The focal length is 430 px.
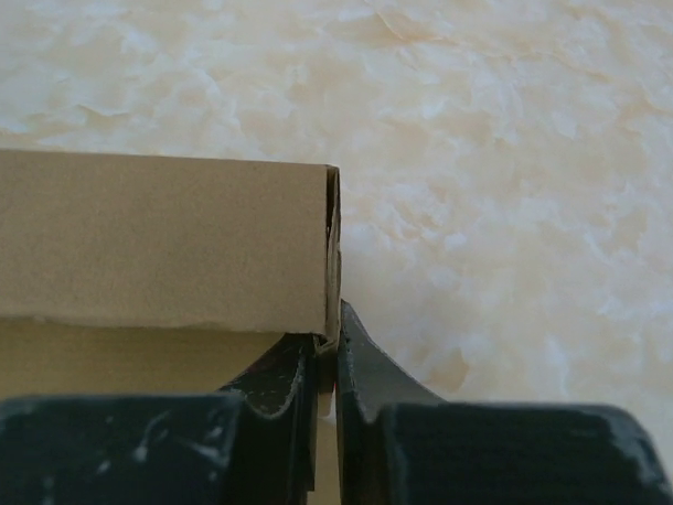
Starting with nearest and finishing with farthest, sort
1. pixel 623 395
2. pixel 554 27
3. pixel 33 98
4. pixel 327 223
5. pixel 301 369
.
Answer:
pixel 301 369, pixel 327 223, pixel 623 395, pixel 33 98, pixel 554 27

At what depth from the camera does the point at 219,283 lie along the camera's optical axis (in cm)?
9.8

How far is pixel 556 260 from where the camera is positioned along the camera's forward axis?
221 millimetres

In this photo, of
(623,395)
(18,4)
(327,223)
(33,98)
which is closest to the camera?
(327,223)

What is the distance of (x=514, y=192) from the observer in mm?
234

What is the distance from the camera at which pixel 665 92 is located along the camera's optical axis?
0.276 metres

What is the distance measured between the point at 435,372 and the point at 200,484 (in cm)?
17.6

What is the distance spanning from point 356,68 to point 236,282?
0.197 m

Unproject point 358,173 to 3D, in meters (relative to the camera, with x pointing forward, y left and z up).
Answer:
(0.228, -0.011, 0.041)

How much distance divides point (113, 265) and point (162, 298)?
15 millimetres

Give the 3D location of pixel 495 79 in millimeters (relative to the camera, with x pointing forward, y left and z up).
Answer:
(264, -98, 106)

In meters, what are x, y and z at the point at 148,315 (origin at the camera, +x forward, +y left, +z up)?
(0.093, 0.041, -0.014)

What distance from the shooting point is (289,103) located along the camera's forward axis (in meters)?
0.241

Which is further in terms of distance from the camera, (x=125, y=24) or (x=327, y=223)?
(x=125, y=24)

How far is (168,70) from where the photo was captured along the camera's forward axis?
0.240 m

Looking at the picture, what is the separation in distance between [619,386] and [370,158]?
165 millimetres

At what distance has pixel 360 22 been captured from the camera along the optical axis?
0.270 metres

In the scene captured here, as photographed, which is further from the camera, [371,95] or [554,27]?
[554,27]

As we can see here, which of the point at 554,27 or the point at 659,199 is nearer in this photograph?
the point at 659,199

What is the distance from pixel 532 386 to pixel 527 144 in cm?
13.6

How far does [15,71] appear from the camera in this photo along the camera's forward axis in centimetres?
23.0

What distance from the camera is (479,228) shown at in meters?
0.223

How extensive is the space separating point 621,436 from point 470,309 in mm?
180
